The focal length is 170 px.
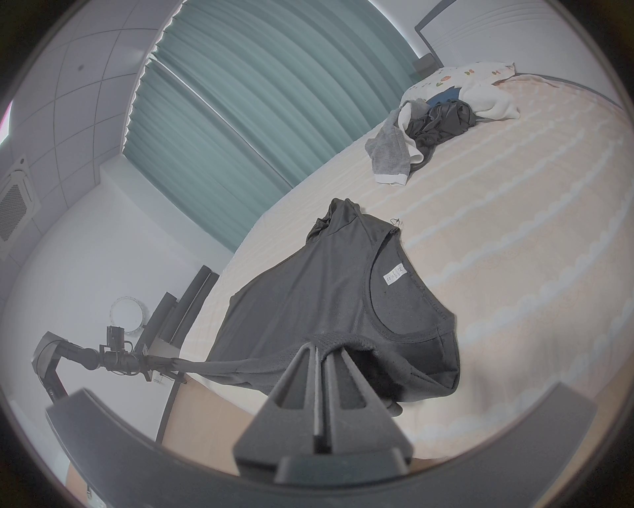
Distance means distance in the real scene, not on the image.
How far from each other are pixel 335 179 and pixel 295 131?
671mm

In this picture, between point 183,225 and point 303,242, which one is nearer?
point 303,242

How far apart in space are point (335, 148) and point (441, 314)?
124.9 centimetres

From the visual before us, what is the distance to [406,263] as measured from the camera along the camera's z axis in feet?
0.712

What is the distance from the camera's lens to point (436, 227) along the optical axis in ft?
0.715

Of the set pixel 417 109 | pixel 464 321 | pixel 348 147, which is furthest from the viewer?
pixel 348 147

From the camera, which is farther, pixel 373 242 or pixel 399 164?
pixel 399 164

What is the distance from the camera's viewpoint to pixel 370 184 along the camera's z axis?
1.484ft

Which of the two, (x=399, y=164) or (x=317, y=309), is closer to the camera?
(x=317, y=309)

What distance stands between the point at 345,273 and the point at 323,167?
1.048 metres

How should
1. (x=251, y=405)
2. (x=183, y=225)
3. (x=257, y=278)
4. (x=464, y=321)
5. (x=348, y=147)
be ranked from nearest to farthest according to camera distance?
(x=464, y=321) → (x=251, y=405) → (x=257, y=278) → (x=348, y=147) → (x=183, y=225)

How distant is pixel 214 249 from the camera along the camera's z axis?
7.823ft

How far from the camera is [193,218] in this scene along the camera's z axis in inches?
82.99

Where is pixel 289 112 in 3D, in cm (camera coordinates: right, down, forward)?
(-18.3, -94.4, 94.3)

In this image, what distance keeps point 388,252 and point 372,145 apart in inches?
13.24

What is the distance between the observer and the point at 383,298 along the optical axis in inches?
8.22

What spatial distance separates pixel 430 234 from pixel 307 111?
3.827ft

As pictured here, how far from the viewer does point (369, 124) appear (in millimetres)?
940

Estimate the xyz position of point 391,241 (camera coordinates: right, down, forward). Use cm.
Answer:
(12.0, -1.9, 26.1)

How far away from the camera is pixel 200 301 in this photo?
202.5 cm

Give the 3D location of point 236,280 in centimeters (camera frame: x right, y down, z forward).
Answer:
(-37.4, 12.6, 75.3)

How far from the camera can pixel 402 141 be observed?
1.033ft

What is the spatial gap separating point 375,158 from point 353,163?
0.316 metres
